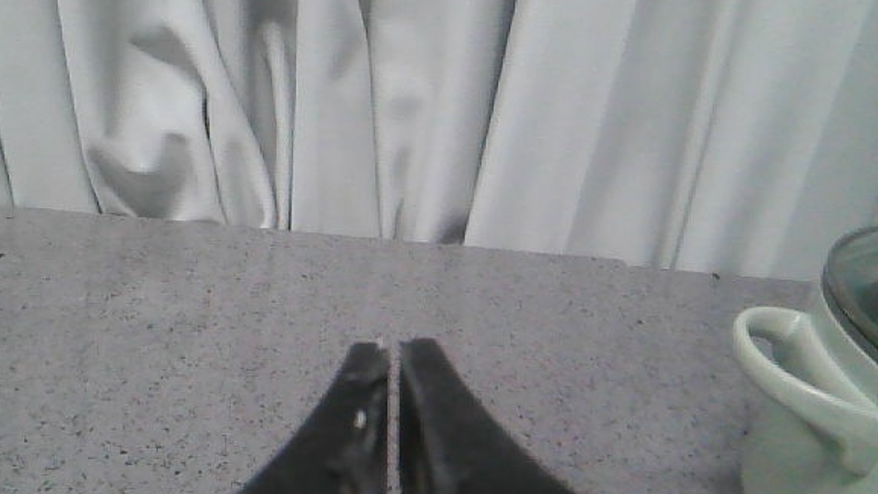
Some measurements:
(1) Looking at the image, is the pot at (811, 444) situated on the gripper's left or right?
Solution: right
(2) how much further forward from the jaw tips to the pot
Use cm.
Solution: around 13.8 cm
